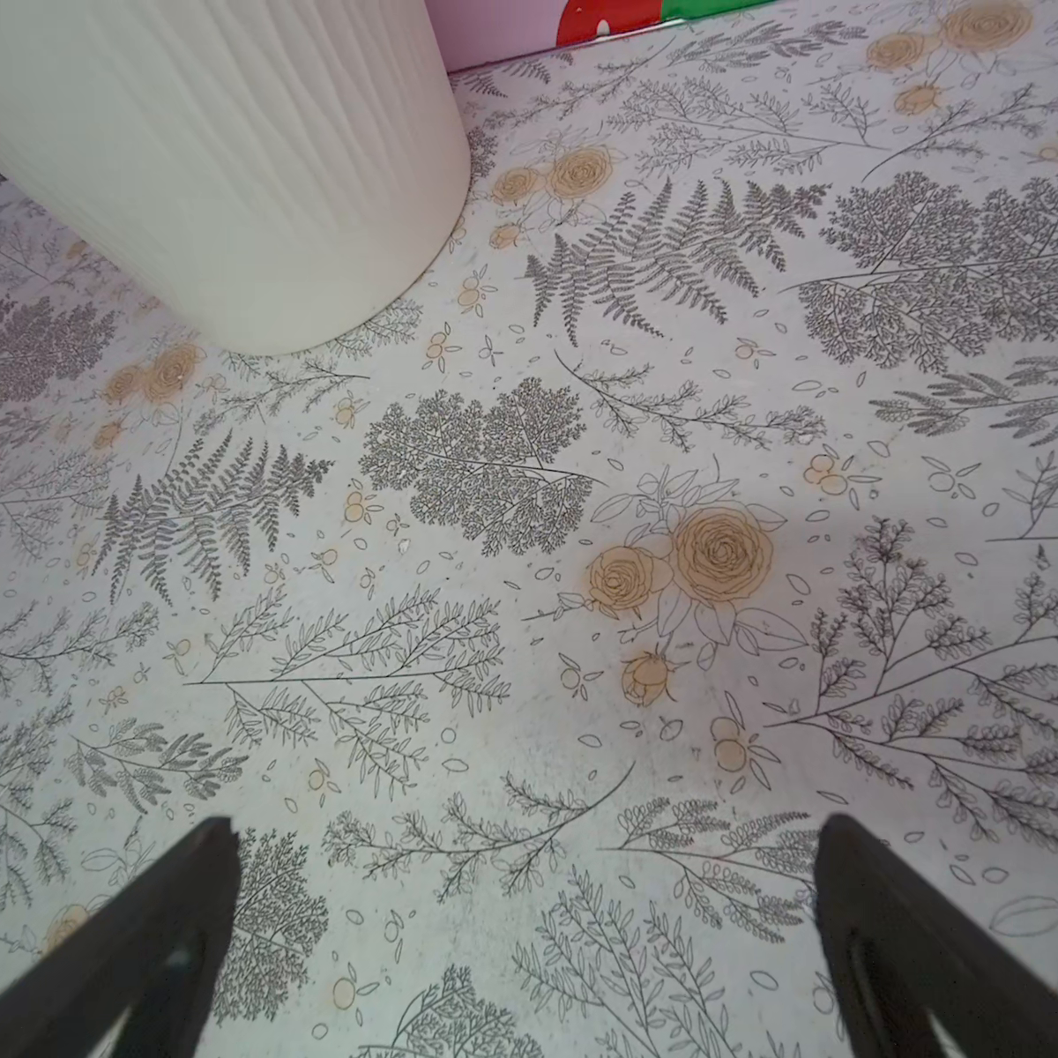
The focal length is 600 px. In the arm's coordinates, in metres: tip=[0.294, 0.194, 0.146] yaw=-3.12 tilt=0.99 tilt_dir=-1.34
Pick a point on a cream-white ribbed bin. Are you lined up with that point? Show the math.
Cream-white ribbed bin: pixel (240, 141)
Where the gripper would land, going straight down: (635, 853)
Gap right in the picture ≈ -0.130 m
Gap up in the picture ≈ 0.253 m
Picture right, in the arm's axes = (cos(yaw), sin(yaw)) = (cos(-3.12), sin(-3.12)) = (-1.000, -0.022)
Picture up, in the arm's axes = (-sin(yaw), cos(yaw)) = (0.022, -1.000)
Move = gap right × picture right + gap up × picture up = -0.130 × (-1.000, -0.022) + 0.253 × (0.022, -1.000) = (0.136, -0.250) m
Goal = tip + move = (0.294, 0.194) + (0.136, -0.250) = (0.430, -0.056) m
Length of the move = √(0.136² + (-0.250)²) = 0.285 m
Lined up (within 0.02 m)? 0.285 ≥ 0.02, so no
